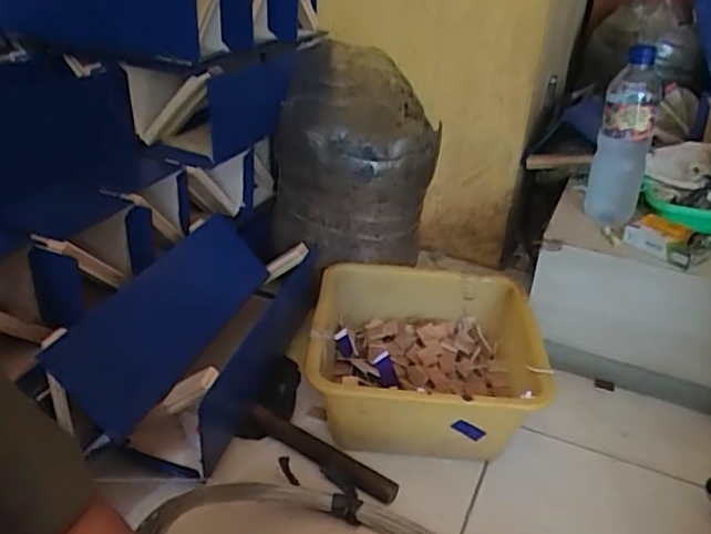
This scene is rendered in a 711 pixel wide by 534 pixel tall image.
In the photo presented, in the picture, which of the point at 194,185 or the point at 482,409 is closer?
the point at 482,409

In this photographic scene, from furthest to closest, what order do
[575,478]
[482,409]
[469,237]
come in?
[469,237]
[575,478]
[482,409]

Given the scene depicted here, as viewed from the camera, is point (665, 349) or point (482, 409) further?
point (665, 349)

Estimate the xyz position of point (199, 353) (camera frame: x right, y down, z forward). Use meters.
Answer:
(-0.178, 0.099, 0.732)

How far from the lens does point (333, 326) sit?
83.6cm

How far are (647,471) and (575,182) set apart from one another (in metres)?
0.422

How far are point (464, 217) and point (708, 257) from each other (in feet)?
1.390

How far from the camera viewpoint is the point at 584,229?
863 mm

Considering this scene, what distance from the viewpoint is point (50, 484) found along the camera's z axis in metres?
0.288

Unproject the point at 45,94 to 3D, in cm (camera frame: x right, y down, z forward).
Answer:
(-39.5, -22.0, 81.7)

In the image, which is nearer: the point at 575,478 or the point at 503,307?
the point at 575,478

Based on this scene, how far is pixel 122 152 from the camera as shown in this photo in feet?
2.633

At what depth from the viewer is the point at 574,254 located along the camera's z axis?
2.619ft

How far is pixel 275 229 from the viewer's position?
3.190 ft

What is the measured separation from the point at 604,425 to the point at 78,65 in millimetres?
826

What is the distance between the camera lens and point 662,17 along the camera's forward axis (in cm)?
124.3

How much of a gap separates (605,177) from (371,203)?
31.7 cm

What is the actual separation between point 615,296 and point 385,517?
398mm

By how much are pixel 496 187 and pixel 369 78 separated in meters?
0.285

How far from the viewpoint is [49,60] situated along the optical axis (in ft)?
2.763

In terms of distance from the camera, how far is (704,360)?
795mm

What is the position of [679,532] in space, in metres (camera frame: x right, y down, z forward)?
(0.362, 0.296, 0.714)

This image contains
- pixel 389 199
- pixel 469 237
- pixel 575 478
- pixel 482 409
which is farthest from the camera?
pixel 469 237
